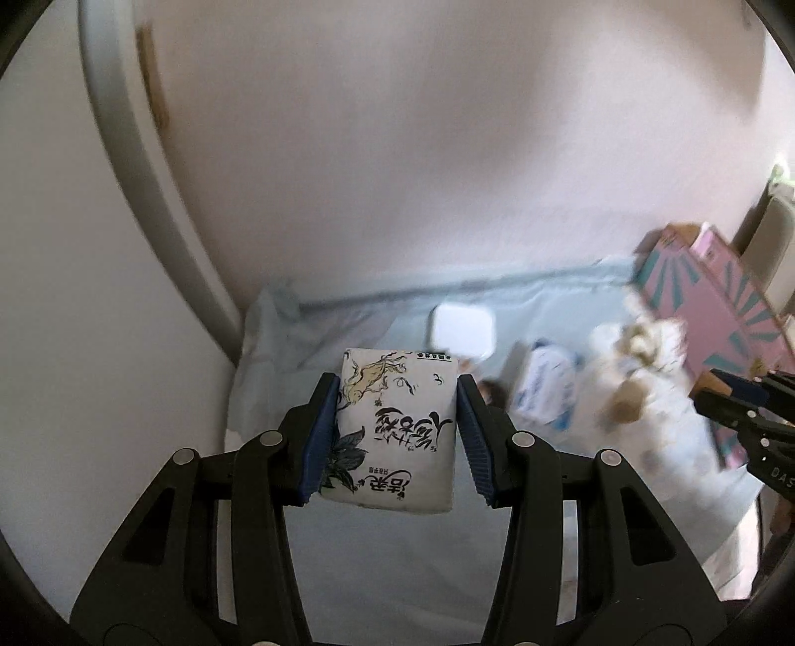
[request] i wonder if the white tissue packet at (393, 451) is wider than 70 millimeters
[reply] no
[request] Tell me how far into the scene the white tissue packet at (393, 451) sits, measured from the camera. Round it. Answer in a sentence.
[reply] Relative to the camera, the white tissue packet at (393, 451) sits at a depth of 10 centimeters.
